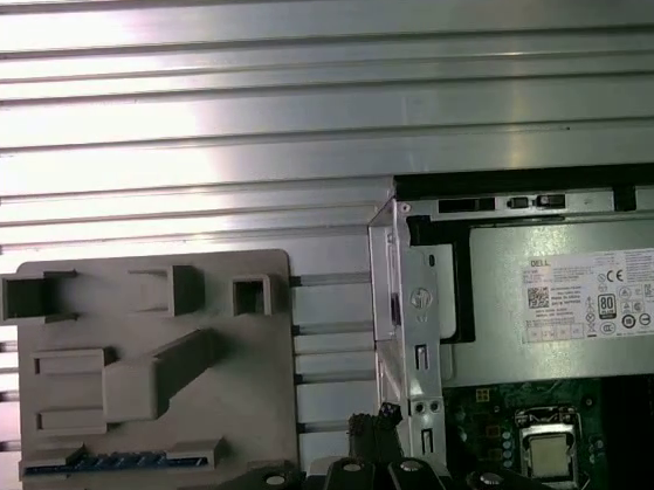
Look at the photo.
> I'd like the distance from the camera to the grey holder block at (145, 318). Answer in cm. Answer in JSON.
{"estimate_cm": 37.3}
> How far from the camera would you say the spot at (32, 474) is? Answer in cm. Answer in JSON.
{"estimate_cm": 34.5}
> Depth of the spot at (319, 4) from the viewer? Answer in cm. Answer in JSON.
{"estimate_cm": 39.0}
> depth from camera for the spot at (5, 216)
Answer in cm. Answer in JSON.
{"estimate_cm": 38.7}
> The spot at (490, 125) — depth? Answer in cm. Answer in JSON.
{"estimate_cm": 38.5}
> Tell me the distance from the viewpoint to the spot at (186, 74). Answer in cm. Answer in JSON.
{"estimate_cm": 39.0}
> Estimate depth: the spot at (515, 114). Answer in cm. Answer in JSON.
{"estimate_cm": 38.5}
